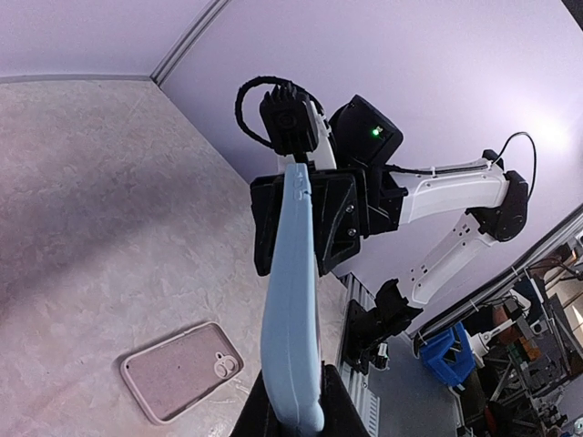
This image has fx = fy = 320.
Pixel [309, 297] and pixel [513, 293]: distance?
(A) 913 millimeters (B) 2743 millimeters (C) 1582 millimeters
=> A
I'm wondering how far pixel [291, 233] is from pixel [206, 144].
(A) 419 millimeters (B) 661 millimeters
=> B
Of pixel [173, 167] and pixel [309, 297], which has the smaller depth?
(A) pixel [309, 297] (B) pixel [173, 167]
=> A
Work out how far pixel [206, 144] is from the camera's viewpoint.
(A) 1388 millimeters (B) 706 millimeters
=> B
